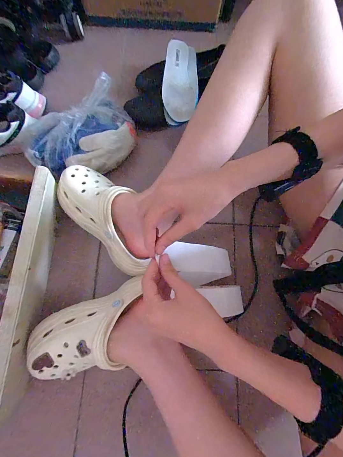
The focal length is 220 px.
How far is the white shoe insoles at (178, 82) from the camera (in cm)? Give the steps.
Edges: (177, 39), (177, 125)
Real span ≈ 20.9 cm
Apparent span = 125 - 39 = 86 px
Distance = focal length × real span / apparent span = 220 × 20.9 / 86 = 53.5 cm
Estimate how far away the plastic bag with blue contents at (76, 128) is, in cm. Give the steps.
Edges: (34, 166), (118, 105)
Real span ≈ 23.2 cm
Apparent span = √((118 - 34)² + (166 - 105)²) = 104 px
Distance = focal length × real span / apparent span = 220 × 23.2 / 104 = 49.1 cm
